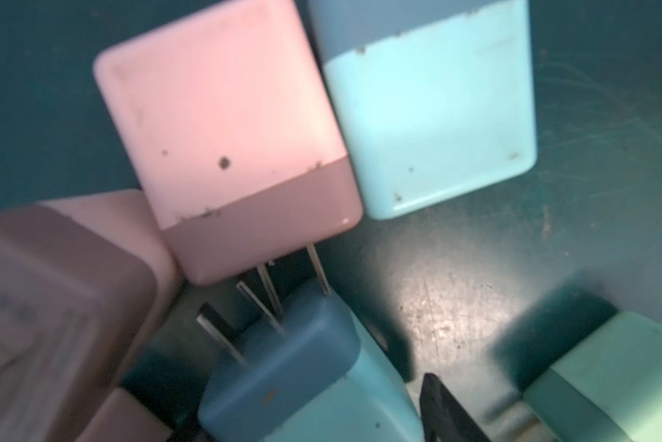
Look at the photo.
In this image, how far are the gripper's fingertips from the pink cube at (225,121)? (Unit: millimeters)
The pink cube at (225,121) sits 79 mm from the gripper's fingertips.
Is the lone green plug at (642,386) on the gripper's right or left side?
From the hand's current position, the lone green plug at (642,386) is to the right.
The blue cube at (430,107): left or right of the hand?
The blue cube at (430,107) lies to the gripper's right.
